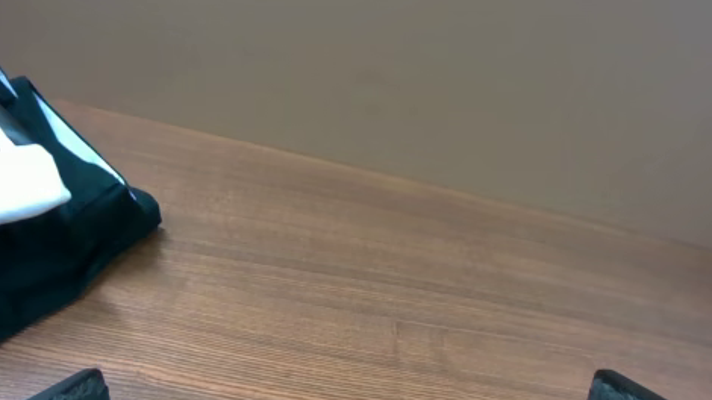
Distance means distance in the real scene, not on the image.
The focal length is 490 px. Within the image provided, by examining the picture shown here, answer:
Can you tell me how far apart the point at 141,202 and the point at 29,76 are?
12.50 inches

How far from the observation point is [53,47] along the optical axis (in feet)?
1.792

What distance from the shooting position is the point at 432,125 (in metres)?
0.594

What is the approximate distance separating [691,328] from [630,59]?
0.971 feet

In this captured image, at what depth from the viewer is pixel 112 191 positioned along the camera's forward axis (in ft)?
1.095

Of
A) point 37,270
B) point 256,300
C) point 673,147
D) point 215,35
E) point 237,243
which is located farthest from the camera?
point 673,147

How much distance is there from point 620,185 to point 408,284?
1.218 ft

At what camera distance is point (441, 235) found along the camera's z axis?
1.719ft

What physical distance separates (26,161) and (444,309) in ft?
1.036

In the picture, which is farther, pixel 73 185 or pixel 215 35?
pixel 215 35

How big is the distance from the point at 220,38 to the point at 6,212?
0.341 meters

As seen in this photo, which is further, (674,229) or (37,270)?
(674,229)

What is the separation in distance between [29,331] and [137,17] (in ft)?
1.206

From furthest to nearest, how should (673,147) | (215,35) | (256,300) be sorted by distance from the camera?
(673,147)
(215,35)
(256,300)

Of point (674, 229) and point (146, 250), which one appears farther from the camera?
point (674, 229)

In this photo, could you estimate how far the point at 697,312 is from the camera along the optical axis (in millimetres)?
520

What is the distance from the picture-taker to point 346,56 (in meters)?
0.553

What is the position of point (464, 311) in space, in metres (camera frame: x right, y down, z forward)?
(0.093, 0.096, 0.418)

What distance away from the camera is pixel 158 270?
36.6cm

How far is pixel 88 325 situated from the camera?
1.002ft

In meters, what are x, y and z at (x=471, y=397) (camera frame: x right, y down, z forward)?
(0.080, 0.137, 0.334)

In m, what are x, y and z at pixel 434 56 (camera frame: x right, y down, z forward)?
(0.087, -0.159, 0.554)

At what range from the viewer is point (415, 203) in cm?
57.3
